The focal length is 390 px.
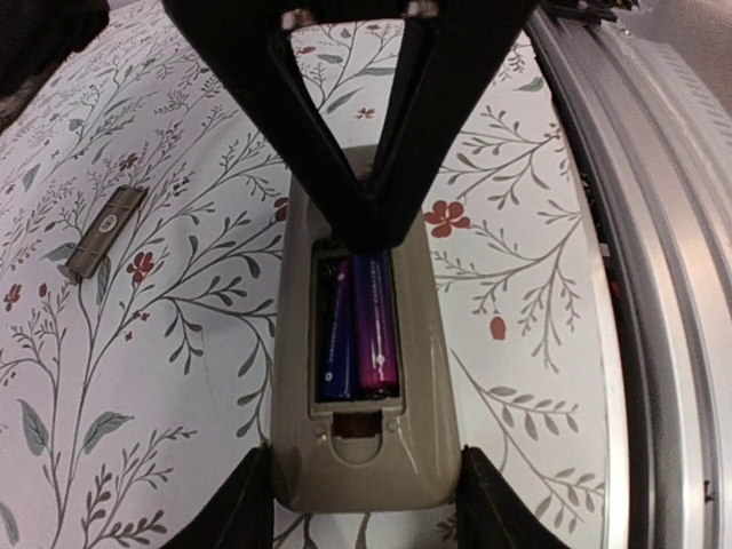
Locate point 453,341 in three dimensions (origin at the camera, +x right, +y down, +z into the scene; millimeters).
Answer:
(29, 23, 122)

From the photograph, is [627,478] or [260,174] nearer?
[627,478]

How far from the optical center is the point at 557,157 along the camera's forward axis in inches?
6.40

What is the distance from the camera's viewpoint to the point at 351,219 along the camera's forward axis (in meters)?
0.095

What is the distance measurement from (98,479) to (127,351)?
0.051 metres

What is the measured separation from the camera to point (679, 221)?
13.6 centimetres

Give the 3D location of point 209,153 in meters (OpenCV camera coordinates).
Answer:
(-0.081, -0.061, 0.189)

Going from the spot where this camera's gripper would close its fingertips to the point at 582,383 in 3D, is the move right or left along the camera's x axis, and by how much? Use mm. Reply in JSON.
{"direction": "right", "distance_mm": 70}

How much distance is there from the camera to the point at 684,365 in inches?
4.08

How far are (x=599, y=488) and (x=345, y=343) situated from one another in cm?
8.9

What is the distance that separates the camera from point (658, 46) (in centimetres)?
22.8

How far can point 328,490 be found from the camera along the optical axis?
0.270 ft

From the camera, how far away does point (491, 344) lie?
0.119m

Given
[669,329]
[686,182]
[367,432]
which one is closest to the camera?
[367,432]

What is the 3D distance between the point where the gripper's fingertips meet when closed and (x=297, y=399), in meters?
0.025

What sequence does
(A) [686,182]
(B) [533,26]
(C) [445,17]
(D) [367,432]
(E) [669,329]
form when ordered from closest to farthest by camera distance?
(C) [445,17] → (D) [367,432] → (E) [669,329] → (A) [686,182] → (B) [533,26]

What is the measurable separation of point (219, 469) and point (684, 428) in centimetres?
15.3

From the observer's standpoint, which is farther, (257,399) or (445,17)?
(257,399)

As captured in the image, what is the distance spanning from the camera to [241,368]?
0.405ft

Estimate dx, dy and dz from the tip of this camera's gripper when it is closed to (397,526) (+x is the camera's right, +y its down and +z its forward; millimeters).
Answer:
(9, 20, -1)

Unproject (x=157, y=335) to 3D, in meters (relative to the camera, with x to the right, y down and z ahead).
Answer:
(-0.078, 0.025, 0.133)

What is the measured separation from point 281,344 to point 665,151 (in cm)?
21.1

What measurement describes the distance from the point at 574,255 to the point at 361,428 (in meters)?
0.102

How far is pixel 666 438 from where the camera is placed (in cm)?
9.6

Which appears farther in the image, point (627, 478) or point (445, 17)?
point (627, 478)

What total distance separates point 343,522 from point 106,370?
10.5cm

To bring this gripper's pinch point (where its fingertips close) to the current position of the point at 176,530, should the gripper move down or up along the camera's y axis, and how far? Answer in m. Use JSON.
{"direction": "down", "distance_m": 0.030}
